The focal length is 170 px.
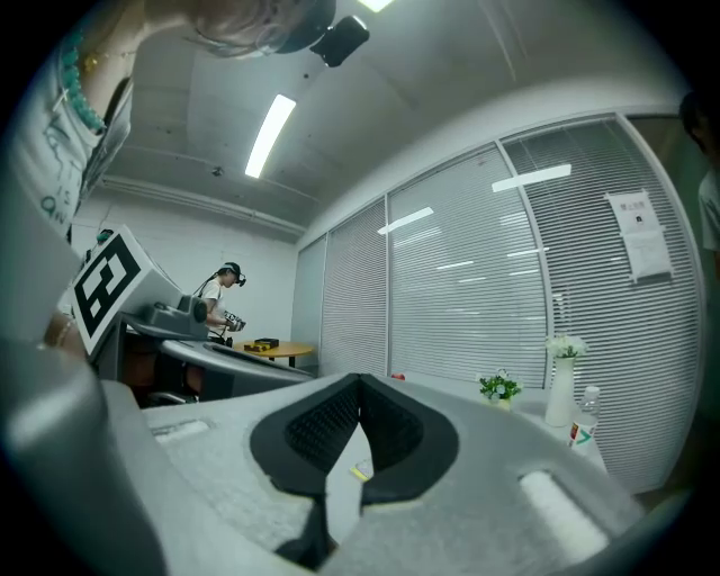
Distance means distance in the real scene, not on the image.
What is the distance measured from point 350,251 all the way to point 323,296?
2.394 ft

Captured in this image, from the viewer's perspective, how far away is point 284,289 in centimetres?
306.6

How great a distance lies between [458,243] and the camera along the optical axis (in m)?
1.09

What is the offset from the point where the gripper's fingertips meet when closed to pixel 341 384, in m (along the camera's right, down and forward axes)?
(-0.004, 0.005, -0.011)

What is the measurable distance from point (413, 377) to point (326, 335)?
1297 millimetres

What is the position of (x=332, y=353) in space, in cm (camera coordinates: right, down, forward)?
(-32.8, 77.6, 193.9)

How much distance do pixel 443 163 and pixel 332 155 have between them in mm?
2054

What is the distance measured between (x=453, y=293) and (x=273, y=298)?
290.0 centimetres

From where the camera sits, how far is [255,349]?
1.53 meters

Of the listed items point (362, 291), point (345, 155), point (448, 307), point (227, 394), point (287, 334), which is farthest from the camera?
point (287, 334)

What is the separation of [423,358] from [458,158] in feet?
5.43

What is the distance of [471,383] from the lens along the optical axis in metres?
0.85

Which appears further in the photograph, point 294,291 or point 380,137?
point 294,291

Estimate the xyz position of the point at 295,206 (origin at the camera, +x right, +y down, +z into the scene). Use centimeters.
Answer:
(-138.6, -177.5, 329.8)

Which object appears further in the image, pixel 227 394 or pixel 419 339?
pixel 419 339

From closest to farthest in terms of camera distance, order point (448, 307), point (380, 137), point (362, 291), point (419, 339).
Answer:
point (448, 307)
point (419, 339)
point (362, 291)
point (380, 137)

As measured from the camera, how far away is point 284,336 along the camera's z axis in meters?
2.90

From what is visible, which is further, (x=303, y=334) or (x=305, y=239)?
(x=305, y=239)

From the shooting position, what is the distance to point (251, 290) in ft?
8.93

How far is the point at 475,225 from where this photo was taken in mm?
1003

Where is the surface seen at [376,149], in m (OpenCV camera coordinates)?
(0.224, -1.917, 1.926)

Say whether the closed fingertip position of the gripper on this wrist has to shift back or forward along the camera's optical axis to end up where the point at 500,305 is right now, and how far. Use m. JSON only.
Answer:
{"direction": "forward", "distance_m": 0.733}

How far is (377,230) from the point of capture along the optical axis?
5.617ft

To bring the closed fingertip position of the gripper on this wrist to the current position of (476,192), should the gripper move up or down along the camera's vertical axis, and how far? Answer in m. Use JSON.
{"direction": "up", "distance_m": 0.761}

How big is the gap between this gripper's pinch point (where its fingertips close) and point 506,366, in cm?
113.4

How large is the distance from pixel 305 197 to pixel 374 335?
120.40 inches

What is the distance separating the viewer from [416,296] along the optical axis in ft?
4.20
